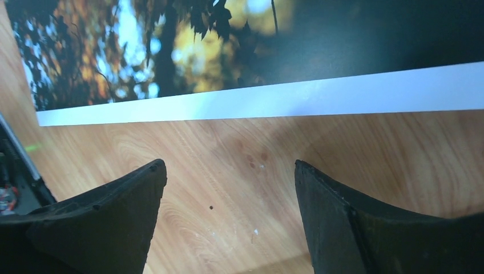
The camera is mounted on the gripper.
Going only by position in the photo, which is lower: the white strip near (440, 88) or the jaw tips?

The jaw tips.

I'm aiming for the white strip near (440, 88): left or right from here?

Right.

